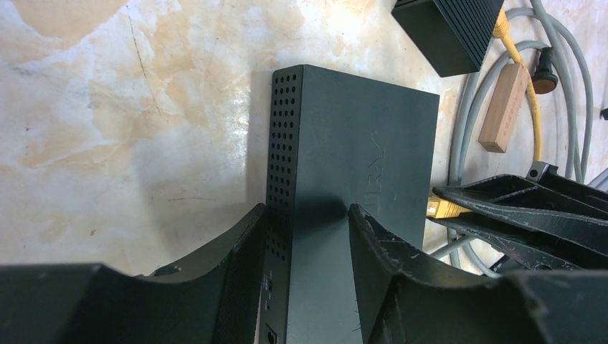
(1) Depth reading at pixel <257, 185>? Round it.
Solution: 15 cm
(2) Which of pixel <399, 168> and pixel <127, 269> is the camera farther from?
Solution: Pixel <399, 168>
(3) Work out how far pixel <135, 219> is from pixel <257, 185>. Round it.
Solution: 5 cm
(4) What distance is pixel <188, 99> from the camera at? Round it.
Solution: 13 cm
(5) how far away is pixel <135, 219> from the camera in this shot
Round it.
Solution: 12 cm
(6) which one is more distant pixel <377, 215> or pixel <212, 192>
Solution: Pixel <377, 215>
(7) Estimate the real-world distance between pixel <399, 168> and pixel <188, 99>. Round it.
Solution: 11 cm
